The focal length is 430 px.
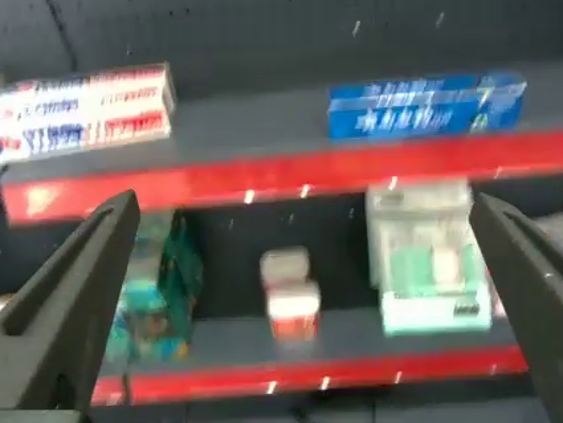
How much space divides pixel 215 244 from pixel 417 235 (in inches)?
15.14

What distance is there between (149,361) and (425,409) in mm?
662

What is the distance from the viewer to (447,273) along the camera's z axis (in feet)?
2.367

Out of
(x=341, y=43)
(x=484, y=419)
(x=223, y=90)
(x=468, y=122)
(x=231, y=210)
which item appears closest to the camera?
(x=468, y=122)

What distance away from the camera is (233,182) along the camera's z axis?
439 millimetres

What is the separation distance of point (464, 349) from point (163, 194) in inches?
21.28

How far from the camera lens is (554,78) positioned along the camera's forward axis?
0.484 m

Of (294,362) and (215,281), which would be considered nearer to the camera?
(294,362)

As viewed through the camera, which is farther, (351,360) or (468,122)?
(351,360)

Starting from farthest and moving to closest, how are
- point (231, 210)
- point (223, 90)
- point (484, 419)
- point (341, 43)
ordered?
point (484, 419) > point (231, 210) > point (341, 43) > point (223, 90)

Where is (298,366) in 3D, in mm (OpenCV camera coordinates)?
(28, 253, 701)

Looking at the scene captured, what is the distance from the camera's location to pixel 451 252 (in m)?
0.732

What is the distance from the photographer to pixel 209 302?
0.806 meters

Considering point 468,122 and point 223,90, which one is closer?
point 468,122

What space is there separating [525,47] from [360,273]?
0.447 meters

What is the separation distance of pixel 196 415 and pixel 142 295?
55.6 centimetres

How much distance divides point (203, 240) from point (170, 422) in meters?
0.493

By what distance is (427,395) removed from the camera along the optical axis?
3.376 ft

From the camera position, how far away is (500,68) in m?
0.523

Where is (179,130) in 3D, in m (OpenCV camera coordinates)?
(-0.114, -0.089, 0.487)

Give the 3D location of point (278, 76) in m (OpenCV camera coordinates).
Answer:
(-0.004, -0.175, 0.576)

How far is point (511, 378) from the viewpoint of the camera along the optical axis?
1044 mm

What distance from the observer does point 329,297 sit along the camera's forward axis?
796mm
